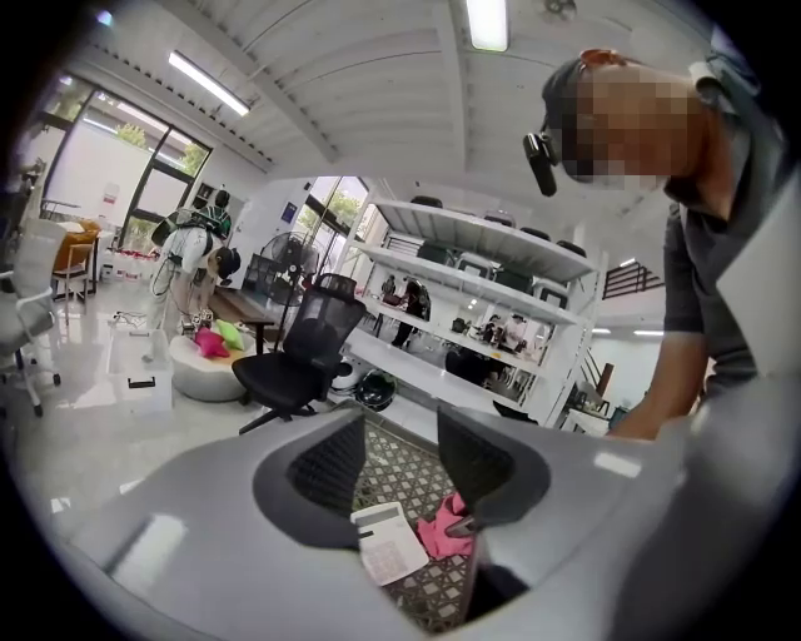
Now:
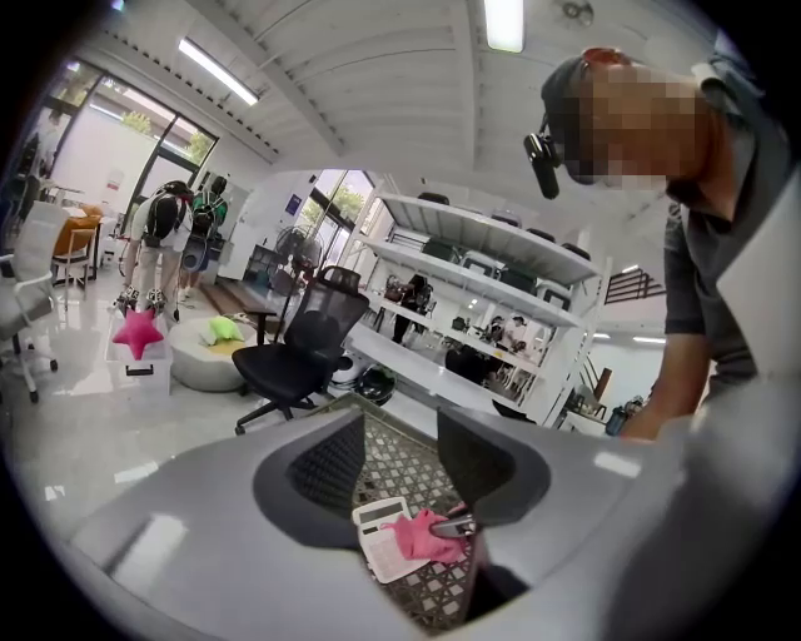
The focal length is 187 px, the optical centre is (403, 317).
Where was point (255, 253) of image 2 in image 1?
[253, 262]
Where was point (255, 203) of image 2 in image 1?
[251, 212]
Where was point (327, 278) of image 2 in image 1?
[323, 285]
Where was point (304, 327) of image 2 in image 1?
[303, 334]
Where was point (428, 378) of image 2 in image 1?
[429, 382]
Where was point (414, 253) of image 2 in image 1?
[409, 258]
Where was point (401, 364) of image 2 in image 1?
[401, 369]
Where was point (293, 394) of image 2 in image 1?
[293, 402]
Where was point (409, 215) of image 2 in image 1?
[403, 220]
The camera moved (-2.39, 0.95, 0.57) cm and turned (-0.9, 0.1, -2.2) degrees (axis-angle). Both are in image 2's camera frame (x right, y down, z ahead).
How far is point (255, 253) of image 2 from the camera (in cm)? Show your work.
In image 1: (253, 262)
Lens distortion: too large to triangulate
Estimated depth ≈ 319.0 cm
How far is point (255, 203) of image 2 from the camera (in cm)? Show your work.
In image 1: (251, 212)
Lens distortion: too large to triangulate
Estimated depth ≈ 275.0 cm
